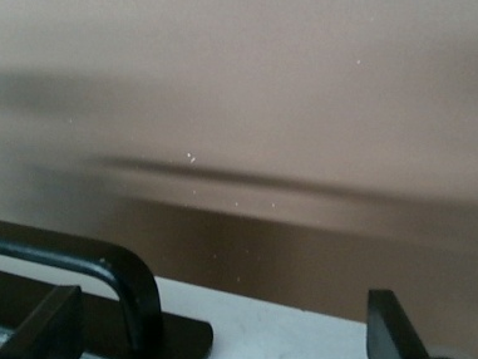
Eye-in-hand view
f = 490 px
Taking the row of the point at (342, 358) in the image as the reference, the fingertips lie above it.
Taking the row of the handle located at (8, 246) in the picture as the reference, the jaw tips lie below it.
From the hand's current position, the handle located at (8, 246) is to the left.
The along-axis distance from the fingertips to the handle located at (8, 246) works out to 4 cm.
